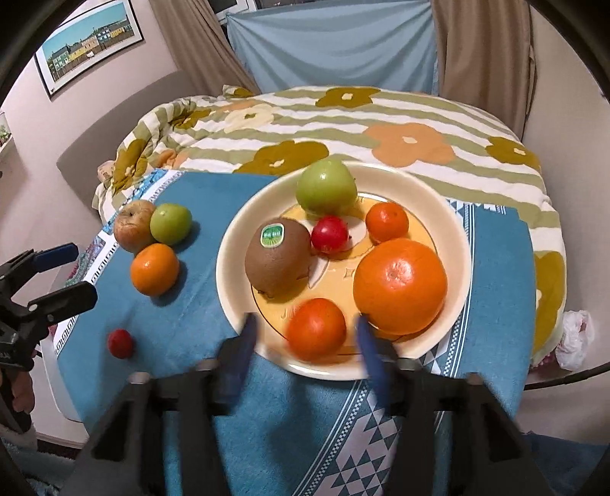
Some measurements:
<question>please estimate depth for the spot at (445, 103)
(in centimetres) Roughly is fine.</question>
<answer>68</answer>
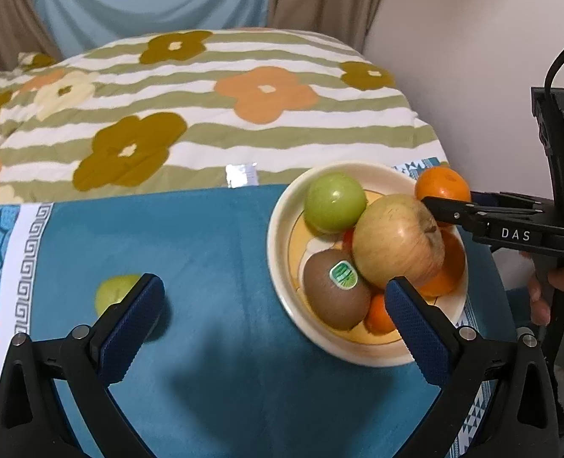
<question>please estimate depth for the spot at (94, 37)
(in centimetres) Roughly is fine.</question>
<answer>82</answer>
